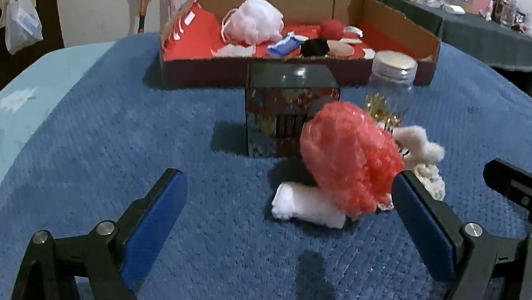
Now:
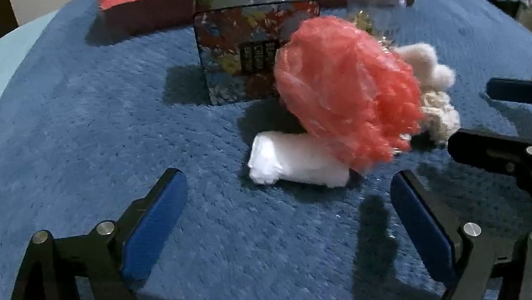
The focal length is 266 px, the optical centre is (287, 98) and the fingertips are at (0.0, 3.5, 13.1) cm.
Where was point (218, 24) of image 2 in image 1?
[263, 98]
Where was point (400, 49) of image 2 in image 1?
[397, 130]
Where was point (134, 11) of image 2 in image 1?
[191, 68]
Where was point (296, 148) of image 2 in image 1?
[308, 195]
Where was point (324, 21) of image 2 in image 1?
[340, 106]
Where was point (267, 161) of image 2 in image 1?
[285, 202]
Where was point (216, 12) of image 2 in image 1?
[262, 89]
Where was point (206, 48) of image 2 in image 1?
[251, 114]
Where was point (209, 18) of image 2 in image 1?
[257, 93]
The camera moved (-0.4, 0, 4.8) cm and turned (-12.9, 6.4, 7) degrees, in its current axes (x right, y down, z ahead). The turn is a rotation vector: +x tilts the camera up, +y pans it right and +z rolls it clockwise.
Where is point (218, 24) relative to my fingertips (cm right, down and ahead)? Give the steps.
In image 1: (263, 98)
Lens distortion: too large to triangulate
Depth ≈ 12.8 cm
Right of the camera ≈ -3.5 cm
Down from the camera ≈ -3.7 cm
From the fingertips = (right, down, depth) - fingertips = (-3.5, -3.7, 12.8) - (0.0, 3.5, 13.1) = (-3.5, -7.2, -0.3) cm
Between the fingers? no
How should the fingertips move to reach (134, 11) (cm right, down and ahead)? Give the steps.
In image 1: (191, 68)
Lens distortion: too large to triangulate
Depth ≈ 20.0 cm
Right of the camera ≈ -13.7 cm
Down from the camera ≈ -7.7 cm
From the fingertips = (right, down, depth) - fingertips = (-13.7, -7.7, 20.0) - (0.0, 3.5, 13.1) = (-13.7, -11.2, 6.9) cm
Between the fingers? no
